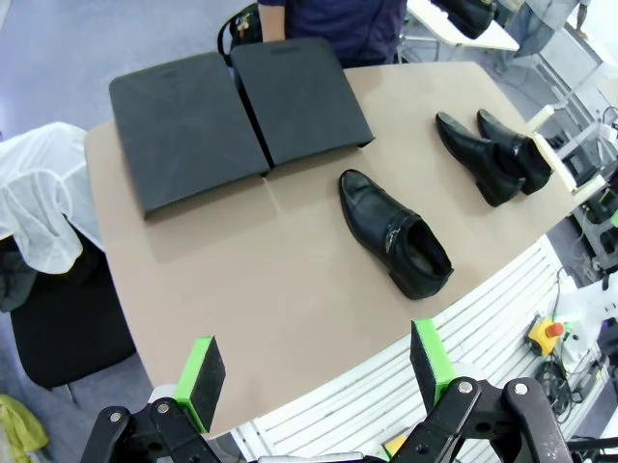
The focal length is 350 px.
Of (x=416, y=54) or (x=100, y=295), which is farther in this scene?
(x=416, y=54)

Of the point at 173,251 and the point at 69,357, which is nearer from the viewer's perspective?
the point at 173,251

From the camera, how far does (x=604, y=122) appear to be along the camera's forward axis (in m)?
1.920

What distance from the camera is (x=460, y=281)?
2.131ft

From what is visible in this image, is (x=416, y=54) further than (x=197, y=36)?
Yes

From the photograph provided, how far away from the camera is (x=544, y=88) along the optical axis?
2.909 meters

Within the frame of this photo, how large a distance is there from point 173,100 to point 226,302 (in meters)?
0.340

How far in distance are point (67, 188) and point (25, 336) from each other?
0.493m

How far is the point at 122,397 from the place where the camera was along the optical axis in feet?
3.700

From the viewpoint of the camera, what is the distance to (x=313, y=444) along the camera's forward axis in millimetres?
591

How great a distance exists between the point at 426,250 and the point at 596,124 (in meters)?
2.323

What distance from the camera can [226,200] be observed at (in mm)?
587

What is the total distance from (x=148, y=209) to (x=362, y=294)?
0.372m

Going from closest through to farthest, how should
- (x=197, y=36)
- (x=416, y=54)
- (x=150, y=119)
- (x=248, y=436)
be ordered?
(x=150, y=119)
(x=248, y=436)
(x=197, y=36)
(x=416, y=54)

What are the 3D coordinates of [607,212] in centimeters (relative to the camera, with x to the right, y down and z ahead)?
(227.1, -20.7, 201.4)

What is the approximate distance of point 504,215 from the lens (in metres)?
0.756

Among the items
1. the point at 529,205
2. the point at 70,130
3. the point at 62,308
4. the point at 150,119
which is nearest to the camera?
the point at 150,119

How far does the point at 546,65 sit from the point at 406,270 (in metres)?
3.834

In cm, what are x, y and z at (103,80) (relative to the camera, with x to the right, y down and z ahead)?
(-122.1, -92.7, 163.8)

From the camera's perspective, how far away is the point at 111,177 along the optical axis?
543 millimetres

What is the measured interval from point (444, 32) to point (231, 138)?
98.6cm

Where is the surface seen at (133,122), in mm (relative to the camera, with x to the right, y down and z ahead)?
(-287, -188, 487)

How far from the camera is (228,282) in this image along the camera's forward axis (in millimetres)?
535
